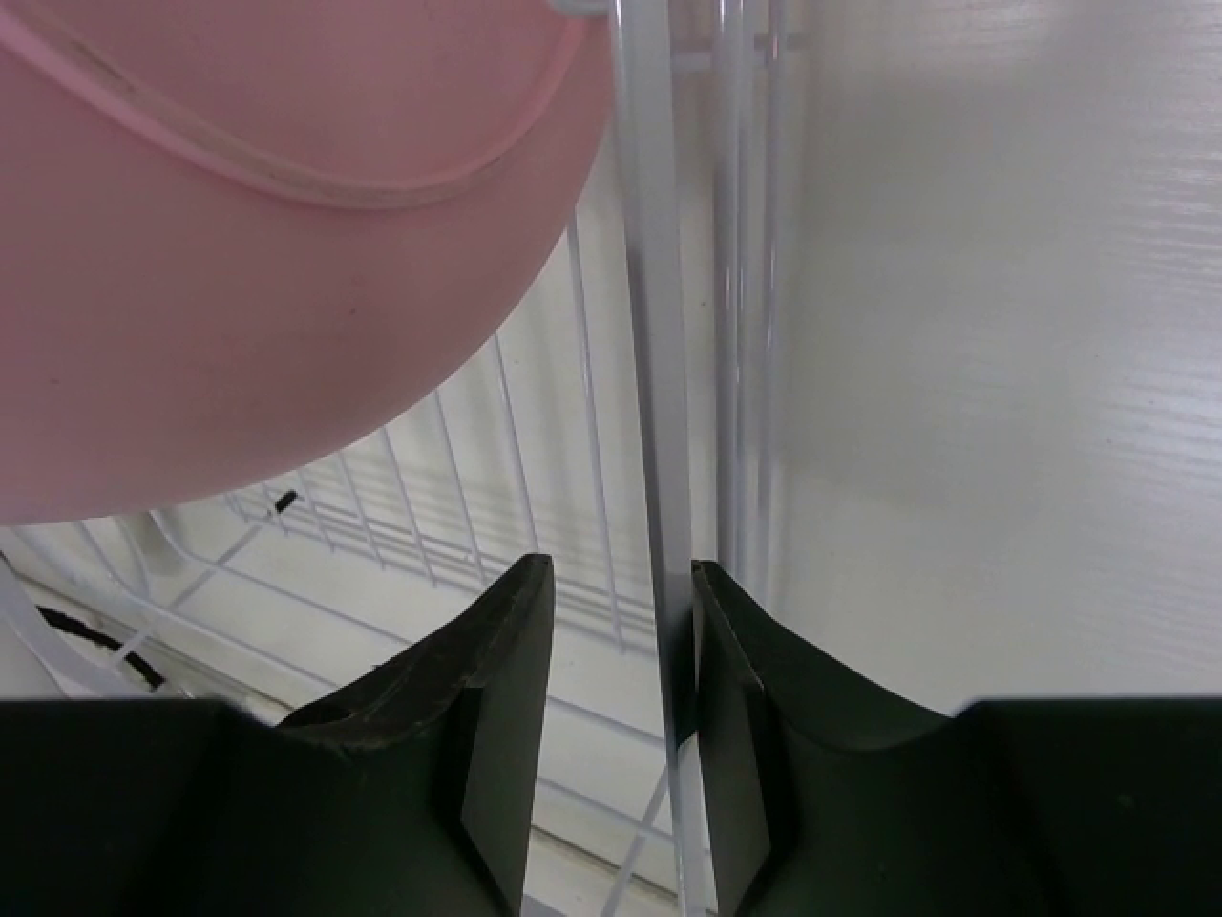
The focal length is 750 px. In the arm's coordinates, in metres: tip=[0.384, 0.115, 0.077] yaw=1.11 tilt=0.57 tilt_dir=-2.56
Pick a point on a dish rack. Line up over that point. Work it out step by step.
Dish rack: at (277, 587)
Going straight down, the gripper lands at: (769, 387)
Offset right in the image: about -0.283 m
Offset up in the image: about -0.201 m
Image right, in the arm's axes = (cos(yaw), sin(yaw)) = (cos(1.11), sin(1.11)) = (0.445, 0.896)
Image up, in the arm's axes = (-sin(yaw), cos(yaw)) = (-0.896, 0.445)
Move = offset right * image right + offset up * image up = -0.283 * (0.445, 0.896) + (-0.201) * (-0.896, 0.445) = (0.054, -0.343) m
Target = tip + move = (0.384, 0.115) + (0.054, -0.343) = (0.438, -0.228) m
Length of the move = sqrt(0.054^2 + (-0.343)^2) = 0.347 m
Lined up before the move (within 0.02 m)? 0.347 >= 0.02, so no
